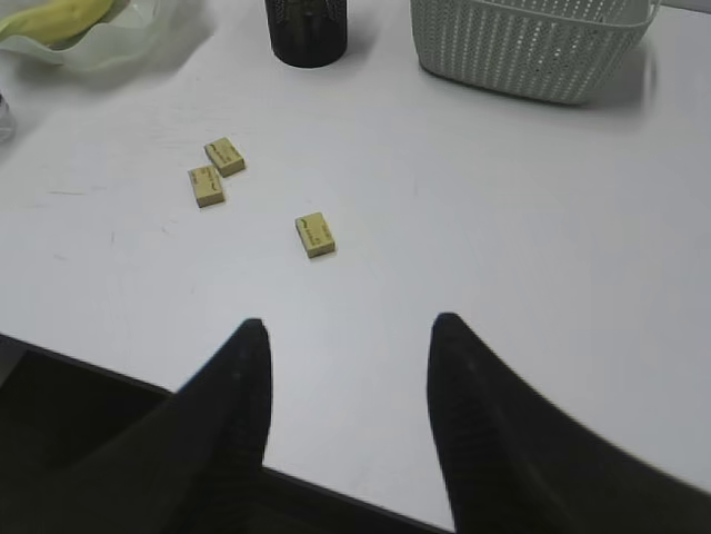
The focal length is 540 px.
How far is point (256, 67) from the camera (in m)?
0.52
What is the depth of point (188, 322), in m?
0.36
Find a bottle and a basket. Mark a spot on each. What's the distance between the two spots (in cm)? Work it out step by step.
Bottle: pixel (307, 28), depth ≈ 49.5 cm
Basket: pixel (551, 50), depth ≈ 44.1 cm
Offset across the image ≈ 20.5 cm
Depth offset = 49.5 − 44.1 = 5.4 cm
Total distance = √(offset across the image² + depth offset²) = √(20.5² + 5.4²) = 21.2 cm
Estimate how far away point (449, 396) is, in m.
0.10
